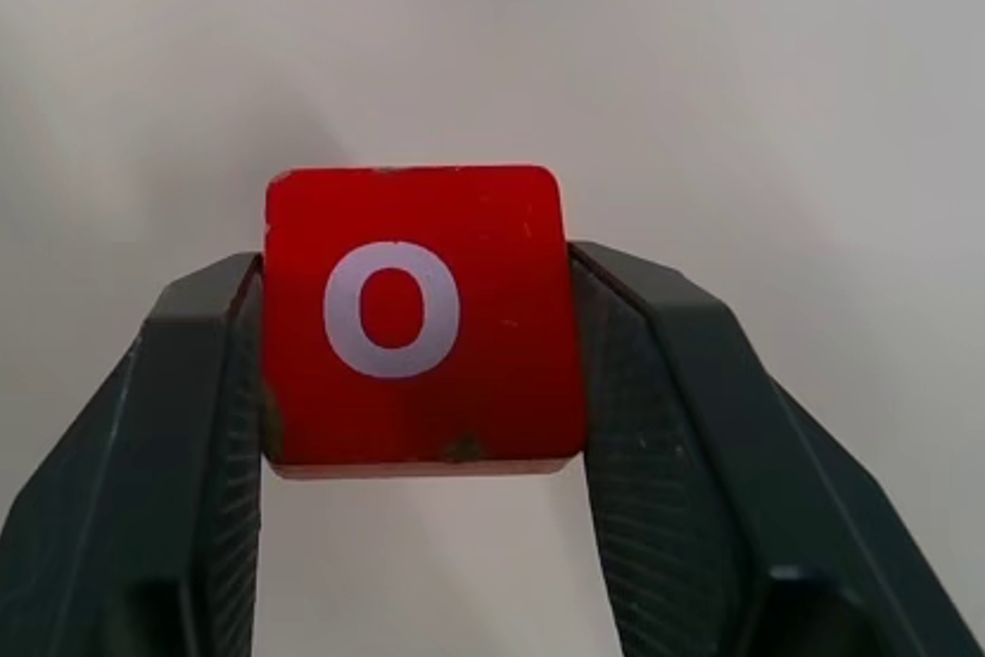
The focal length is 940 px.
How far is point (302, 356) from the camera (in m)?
0.094
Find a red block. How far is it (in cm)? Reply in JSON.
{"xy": [418, 304], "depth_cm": 9.5}
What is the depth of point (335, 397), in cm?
9.2
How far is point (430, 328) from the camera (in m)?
0.094
